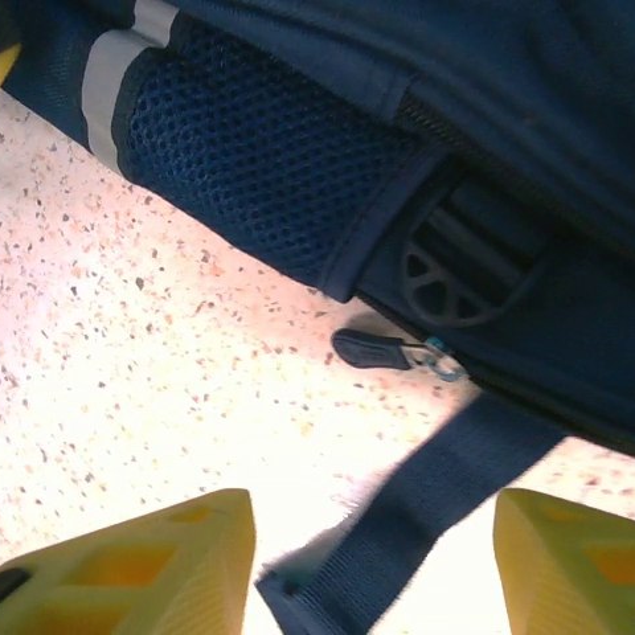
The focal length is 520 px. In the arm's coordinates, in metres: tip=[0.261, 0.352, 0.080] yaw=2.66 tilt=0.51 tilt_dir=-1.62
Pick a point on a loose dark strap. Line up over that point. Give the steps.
Loose dark strap: pixel (437, 509)
Going straight down, the gripper lands at: (422, 437)
Gap right in the picture ≈ 0.005 m
Gap up in the picture ≈ -0.021 m
Picture right, in the arm's axes = (cos(yaw), sin(yaw)) = (cos(2.66), sin(2.66)) = (-0.886, 0.463)
Picture up, in the arm's axes = (-sin(yaw), cos(yaw)) = (-0.463, -0.886)
Move = gap right × picture right + gap up × picture up = 0.005 × (-0.886, 0.463) + (-0.021) × (-0.463, -0.886) = (0.005, 0.021) m
New position = tip + move = (0.261, 0.352) + (0.005, 0.021) = (0.266, 0.373) m
Length of the move = √(0.005² + 0.021²) = 0.022 m
Lined up before moving (within 0.02 m)? 0.022 ≥ 0.02, so no
